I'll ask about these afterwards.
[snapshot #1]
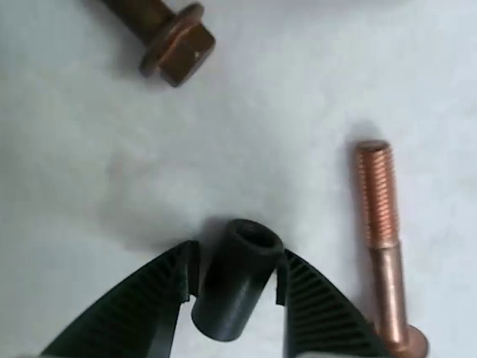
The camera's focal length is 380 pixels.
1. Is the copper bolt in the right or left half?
right
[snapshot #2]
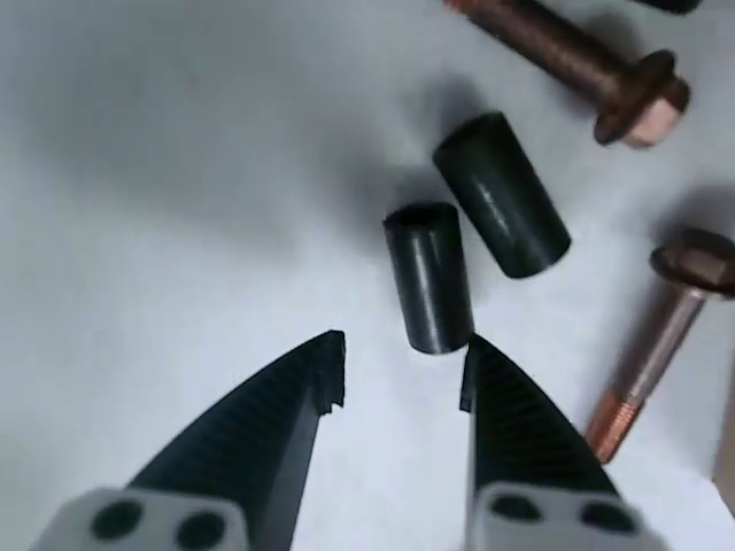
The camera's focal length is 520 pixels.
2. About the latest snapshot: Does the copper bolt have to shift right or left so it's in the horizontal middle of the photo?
left
